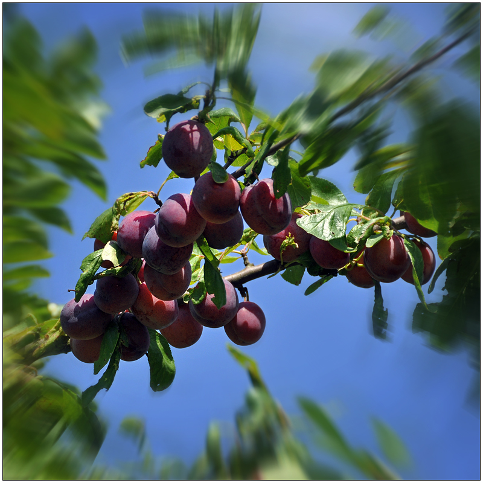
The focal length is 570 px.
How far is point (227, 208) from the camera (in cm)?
40.6
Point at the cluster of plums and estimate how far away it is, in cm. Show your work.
Location: (217, 232)
Edge pixels: (66, 304), (425, 244)
Span in pixels = √((425 − 66)² + (304 − 244)²) = 364 px
Actual span ≈ 28.8 cm
Distance from the camera = focal length × actual span / span in pixels = 570 × 28.8 / 364 = 45.1 cm
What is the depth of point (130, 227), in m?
0.440
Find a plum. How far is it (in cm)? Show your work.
Location: (188, 148)
Edge pixels: (183, 177), (192, 120)
Span in pixels = √((192 − 183)² + (177 − 120)²) = 58 px
Actual span ≈ 4.0 cm
Distance from the camera = focal length × actual span / span in pixels = 570 × 4.0 / 58 = 39.3 cm
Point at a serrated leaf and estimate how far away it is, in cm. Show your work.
Location: (160, 362)
Edge pixels: (155, 330), (163, 390)
Span in pixels = √((163 − 155)² + (390 − 330)²) = 61 px
Actual span ≈ 5.3 cm
Distance from the camera = focal length × actual span / span in pixels = 570 × 5.3 / 61 = 49.5 cm
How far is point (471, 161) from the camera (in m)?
0.304
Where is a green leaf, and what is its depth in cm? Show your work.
Location: (104, 378)
Edge pixels: (84, 406), (120, 341)
Span in pixels = √((120 − 84)² + (406 − 341)²) = 74 px
Actual span ≈ 5.8 cm
Distance from the camera = focal length × actual span / span in pixels = 570 × 5.8 / 74 = 44.7 cm
